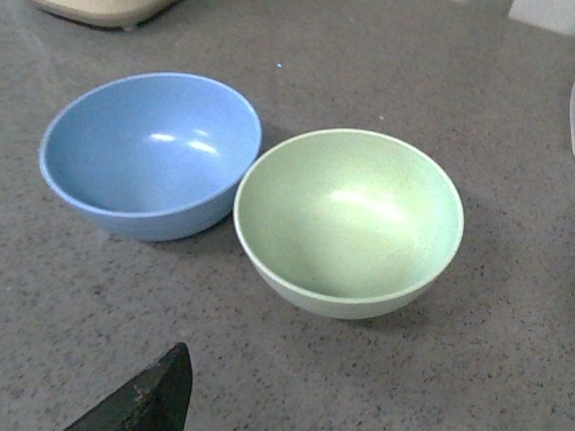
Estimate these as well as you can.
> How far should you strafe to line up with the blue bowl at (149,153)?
left: 160 mm
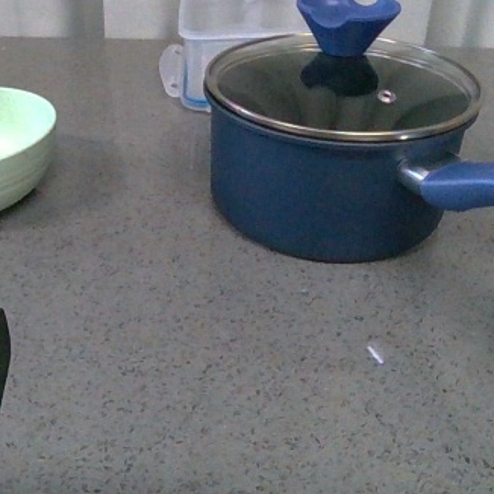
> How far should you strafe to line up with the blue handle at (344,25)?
right: 75 mm
